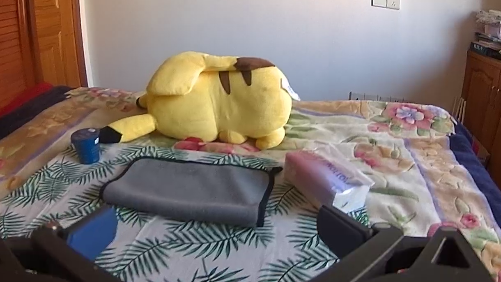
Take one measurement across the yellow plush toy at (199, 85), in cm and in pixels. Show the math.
Physical span ~ 21.9 cm
Opposite edges: (198, 138), (201, 53)
Span in pixels = sqrt((201 - 198)**2 + (138 - 53)**2) = 85 px
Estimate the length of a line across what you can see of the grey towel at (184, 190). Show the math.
Physical span ~ 28.9 cm
Opposite edges: (105, 185), (268, 197)
Span in pixels = sqrt((268 - 105)**2 + (197 - 185)**2) = 163 px
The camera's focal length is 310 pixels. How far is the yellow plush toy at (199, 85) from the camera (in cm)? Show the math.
Depth = focal length * physical span / span in pixels = 310 * 21.9 / 85 = 79.9 cm
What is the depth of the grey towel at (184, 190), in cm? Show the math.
Depth = focal length * physical span / span in pixels = 310 * 28.9 / 163 = 55.0 cm
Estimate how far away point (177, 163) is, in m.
0.626
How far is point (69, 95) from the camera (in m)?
1.023
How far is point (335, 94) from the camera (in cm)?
165.6
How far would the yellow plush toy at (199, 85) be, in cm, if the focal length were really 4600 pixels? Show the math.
Depth = focal length * physical span / span in pixels = 4600 * 21.9 / 85 = 1185.2 cm
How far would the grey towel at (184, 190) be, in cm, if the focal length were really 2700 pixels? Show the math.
Depth = focal length * physical span / span in pixels = 2700 * 28.9 / 163 = 478.7 cm
